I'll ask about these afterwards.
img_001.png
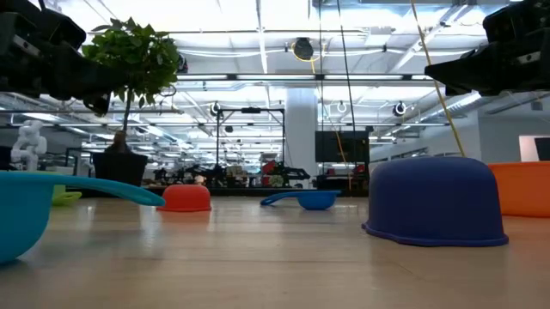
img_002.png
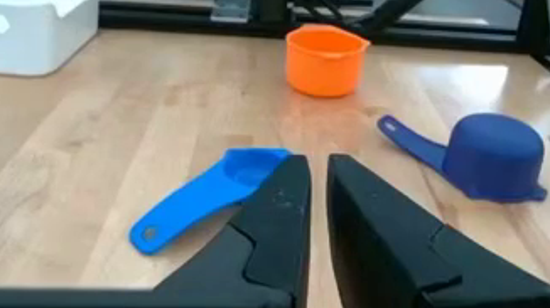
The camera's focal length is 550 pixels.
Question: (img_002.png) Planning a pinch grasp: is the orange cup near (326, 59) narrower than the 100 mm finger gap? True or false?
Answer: true

